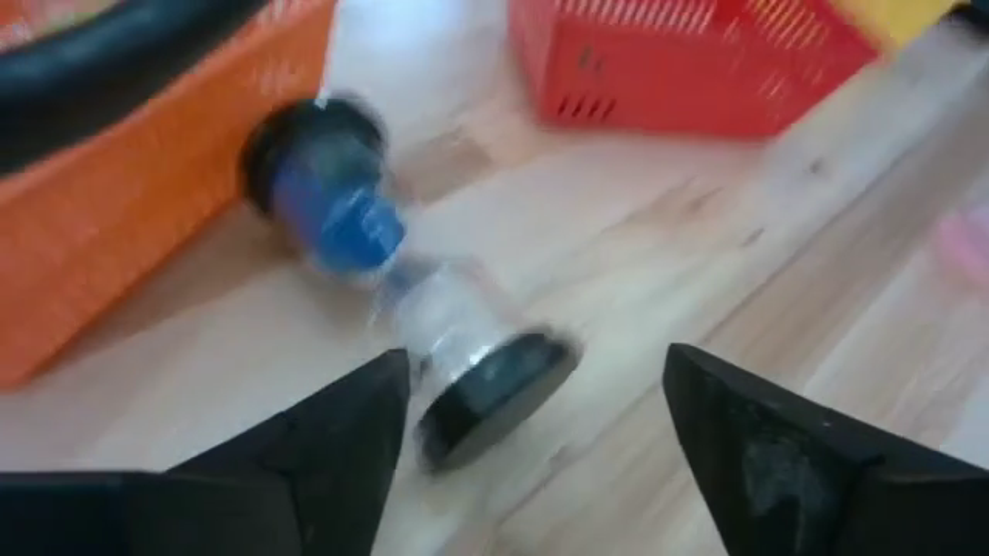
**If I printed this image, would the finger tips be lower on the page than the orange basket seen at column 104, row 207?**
Yes.

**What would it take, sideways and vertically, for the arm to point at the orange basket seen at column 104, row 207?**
Adjust 0.102 m left and 0.032 m up.

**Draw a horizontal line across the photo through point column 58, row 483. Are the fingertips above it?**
Yes.

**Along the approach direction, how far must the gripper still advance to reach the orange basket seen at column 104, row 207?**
Still 0.018 m.

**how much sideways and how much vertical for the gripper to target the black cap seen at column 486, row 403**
Move 0.013 m left and 0.005 m down to align with the black cap seen at column 486, row 403.

